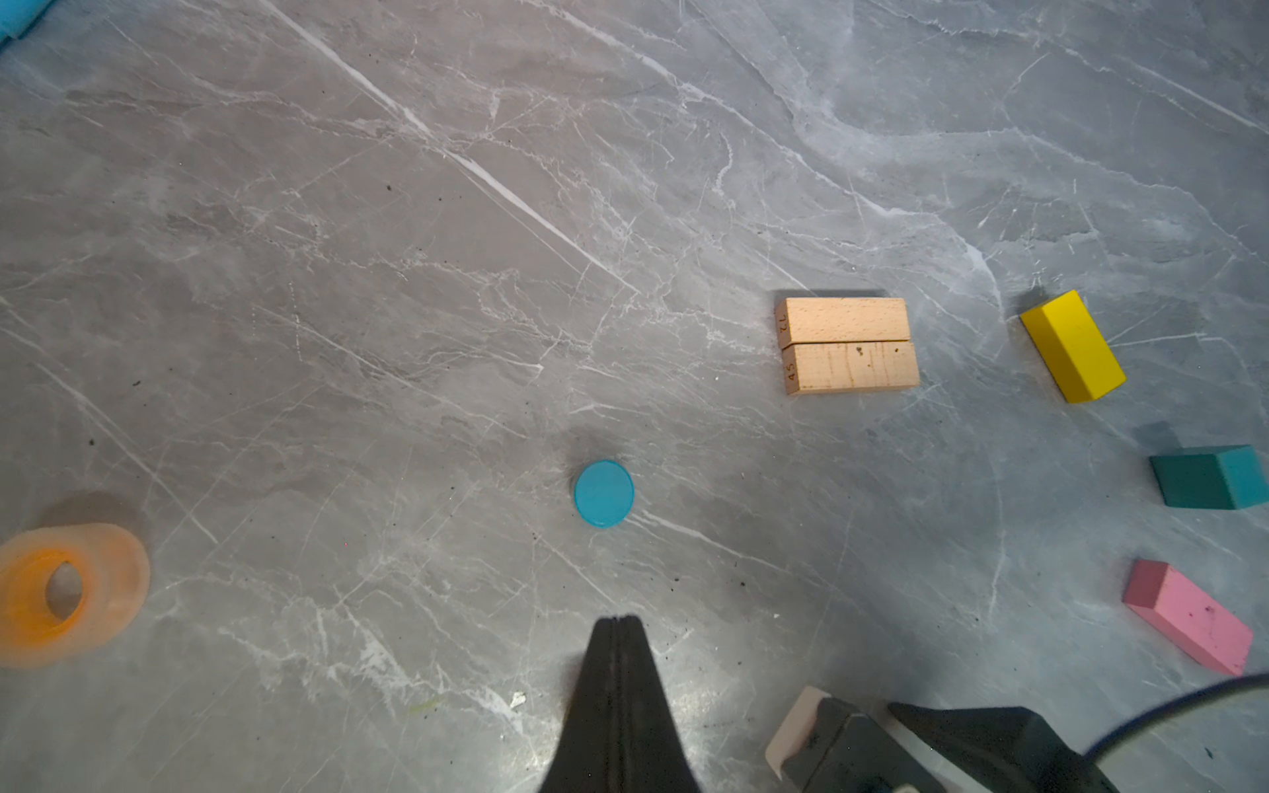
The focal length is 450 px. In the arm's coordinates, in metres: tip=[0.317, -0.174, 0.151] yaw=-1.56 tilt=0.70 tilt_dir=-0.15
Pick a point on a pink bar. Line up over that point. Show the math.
Pink bar: pixel (1147, 593)
Spot straight below the gripper: (577, 559)
Gap right in the image ≈ 0.330 m
Gap up in the image ≈ -0.024 m
Image right, in the arm's axes = (cos(yaw), sin(yaw)) = (cos(-1.56), sin(-1.56)) = (0.011, -1.000)
Image up, in the arm's axes = (-sin(yaw), cos(yaw)) = (1.000, 0.011)
Move = gap right * image right + gap up * image up = 0.330 * (0.011, -1.000) + (-0.024) * (1.000, 0.011) = (-0.020, -0.330) m
New position = tip + move = (0.317, -0.174) + (-0.020, -0.330) = (0.297, -0.504) m
Distance to move = sqrt((-0.020)^2 + (-0.330)^2) = 0.331 m
Lined up before moving (within 0.02 m)? 0.331 >= 0.02, so no
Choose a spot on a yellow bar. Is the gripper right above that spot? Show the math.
Yellow bar: pixel (1059, 323)
Spot straight below the gripper: (577, 559)
Gap right in the image ≈ 0.294 m
Gap up in the image ≈ 0.125 m
Image right, in the arm's axes = (cos(yaw), sin(yaw)) = (cos(-1.56), sin(-1.56)) = (0.011, -1.000)
Image up, in the arm's axes = (-sin(yaw), cos(yaw)) = (1.000, 0.011)
Move = gap right * image right + gap up * image up = 0.294 * (0.011, -1.000) + 0.125 * (1.000, 0.011) = (0.128, -0.293) m
New position = tip + move = (0.317, -0.174) + (0.128, -0.293) = (0.445, -0.467) m
Distance to move = sqrt(0.128^2 + (-0.293)^2) = 0.320 m
Lined up (within 0.02 m)? 0.320 >= 0.02, so no
